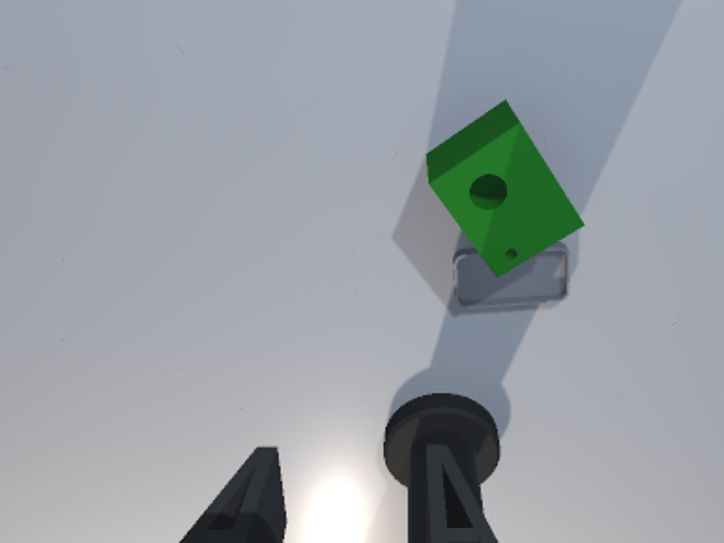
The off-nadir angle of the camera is 27 degrees.
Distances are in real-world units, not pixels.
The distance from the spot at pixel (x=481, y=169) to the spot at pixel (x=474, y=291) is 118 mm.
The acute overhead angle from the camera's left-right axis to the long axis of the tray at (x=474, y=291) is 7 degrees.
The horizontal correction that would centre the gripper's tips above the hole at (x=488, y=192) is 64 mm.
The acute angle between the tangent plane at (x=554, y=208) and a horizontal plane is 0 degrees.
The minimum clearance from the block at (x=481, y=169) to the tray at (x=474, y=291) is 6 mm.
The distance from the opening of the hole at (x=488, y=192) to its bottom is 25 mm.
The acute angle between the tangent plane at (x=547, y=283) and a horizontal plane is 0 degrees.
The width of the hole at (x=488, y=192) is 21 mm.
